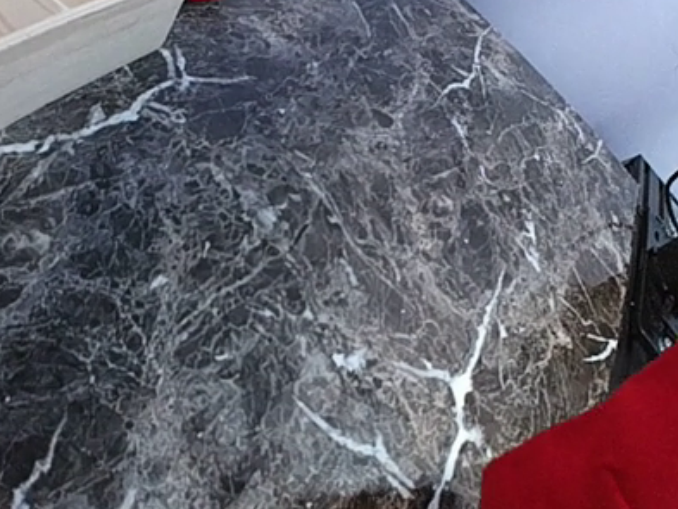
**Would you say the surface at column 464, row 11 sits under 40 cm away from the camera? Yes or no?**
No.

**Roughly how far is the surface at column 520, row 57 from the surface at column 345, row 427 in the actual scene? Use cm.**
47.0

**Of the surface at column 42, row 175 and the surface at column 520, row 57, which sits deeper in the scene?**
surface at column 520, row 57

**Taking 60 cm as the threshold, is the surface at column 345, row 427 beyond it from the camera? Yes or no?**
No.

